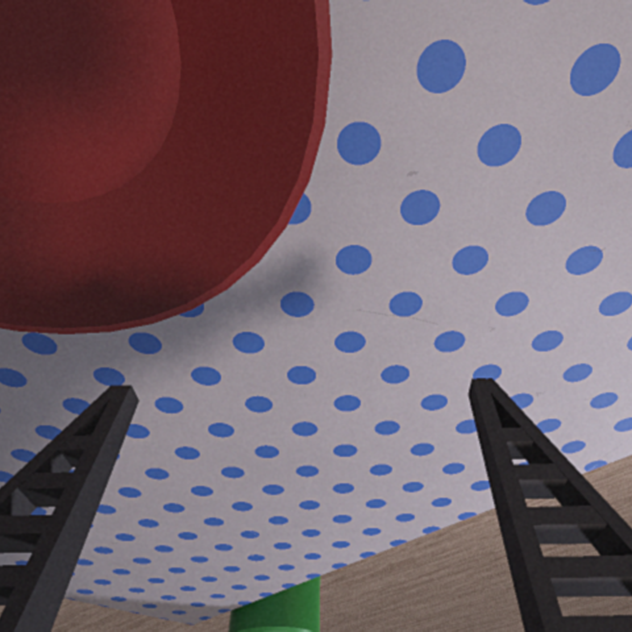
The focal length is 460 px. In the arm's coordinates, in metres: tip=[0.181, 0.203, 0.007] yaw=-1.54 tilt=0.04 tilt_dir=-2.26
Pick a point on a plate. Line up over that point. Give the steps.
Plate: pixel (113, 153)
Spot straight below the gripper: (311, 190)
Offset right in the image: about -0.057 m
Offset up in the image: about 0.017 m
Image right, in the arm's axes = (cos(yaw), sin(yaw)) = (cos(-1.54), sin(-1.54)) = (0.031, -1.000)
Image up, in the arm's axes = (-sin(yaw), cos(yaw)) = (1.000, 0.031)
Move = offset right * image right + offset up * image up = -0.057 * (0.031, -1.000) + 0.017 * (1.000, 0.031) = (0.015, 0.058) m
Goal = tip + move = (0.181, 0.203) + (0.015, 0.058) = (0.196, 0.261) m
Length of the move = sqrt(0.015^2 + 0.058^2) = 0.060 m
Lined up to begin with (within 0.02 m)? 0.060 >= 0.02, so no
